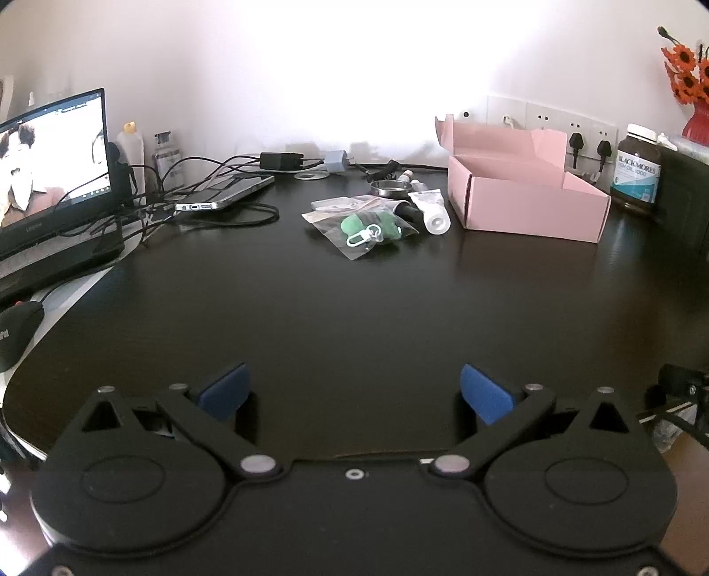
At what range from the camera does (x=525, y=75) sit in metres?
0.49

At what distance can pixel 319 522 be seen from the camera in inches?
1.81

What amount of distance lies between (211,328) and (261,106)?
1.775 feet

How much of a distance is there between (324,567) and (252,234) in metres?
0.31

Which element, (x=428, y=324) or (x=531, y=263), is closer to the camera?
(x=428, y=324)

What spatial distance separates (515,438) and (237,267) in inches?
9.32

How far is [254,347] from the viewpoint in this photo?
6.88 inches

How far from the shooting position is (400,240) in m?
0.29

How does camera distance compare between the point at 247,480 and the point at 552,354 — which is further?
the point at 552,354

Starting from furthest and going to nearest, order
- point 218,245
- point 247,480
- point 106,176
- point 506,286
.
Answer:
point 106,176
point 218,245
point 506,286
point 247,480

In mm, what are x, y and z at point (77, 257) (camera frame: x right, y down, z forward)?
(-344, -39, 301)

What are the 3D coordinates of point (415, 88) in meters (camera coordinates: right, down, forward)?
(0.114, -0.376, 0.532)

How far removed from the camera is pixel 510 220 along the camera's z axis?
1.012ft

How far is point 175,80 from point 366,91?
40.6 cm

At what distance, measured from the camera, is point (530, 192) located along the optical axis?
0.29 meters

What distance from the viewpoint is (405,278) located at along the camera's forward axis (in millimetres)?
237

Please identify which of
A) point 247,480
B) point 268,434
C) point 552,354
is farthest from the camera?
point 552,354

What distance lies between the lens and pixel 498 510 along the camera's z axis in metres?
0.04

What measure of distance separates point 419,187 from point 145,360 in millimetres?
358

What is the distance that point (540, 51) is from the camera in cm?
45.8

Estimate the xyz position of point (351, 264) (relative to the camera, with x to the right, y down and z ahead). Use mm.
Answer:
(-3, -19, 256)

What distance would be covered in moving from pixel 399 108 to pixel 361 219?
1.288 ft

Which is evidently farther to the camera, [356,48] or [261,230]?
[356,48]
